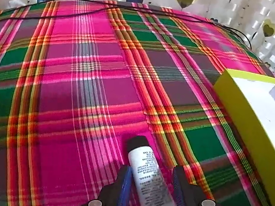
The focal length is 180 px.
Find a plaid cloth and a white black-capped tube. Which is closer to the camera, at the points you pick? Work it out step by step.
Plaid cloth: at (39, 99), depth ~ 14.3 cm
White black-capped tube: at (148, 183), depth ~ 12.0 cm
Depths: 12.0 < 14.3
Closer to the camera: white black-capped tube
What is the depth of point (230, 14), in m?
0.52
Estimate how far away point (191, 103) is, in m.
0.20
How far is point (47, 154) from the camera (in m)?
0.12
